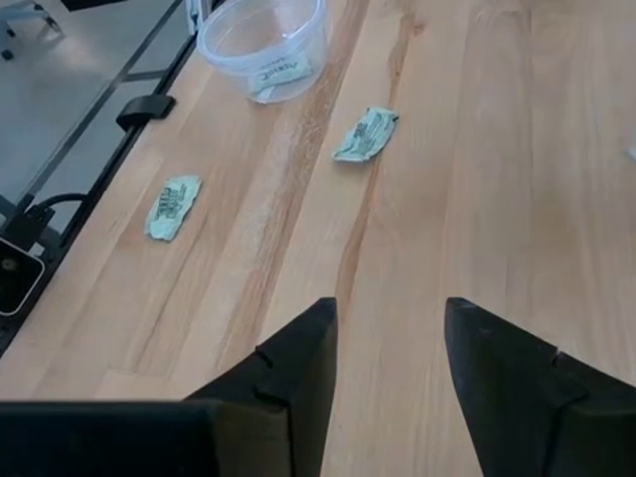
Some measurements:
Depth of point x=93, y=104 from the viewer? 232 cm.
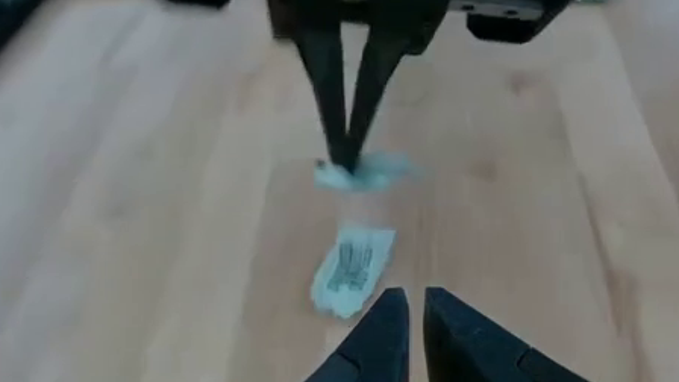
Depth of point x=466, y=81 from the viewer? 34 cm.
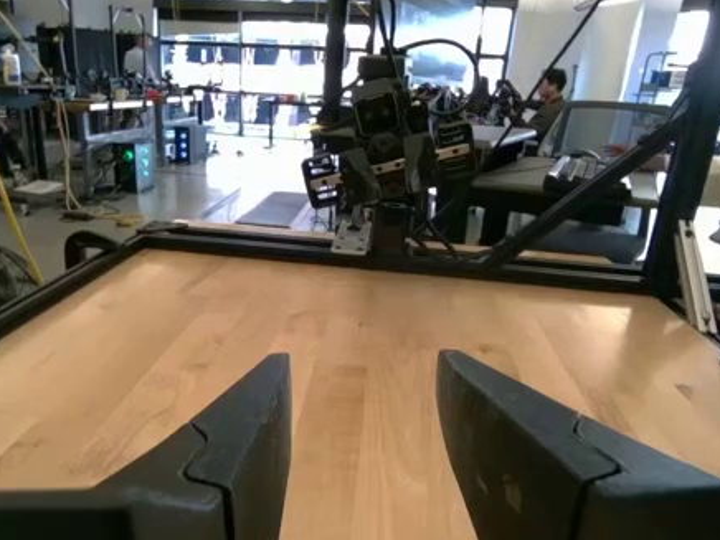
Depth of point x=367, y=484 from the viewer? 34 cm.
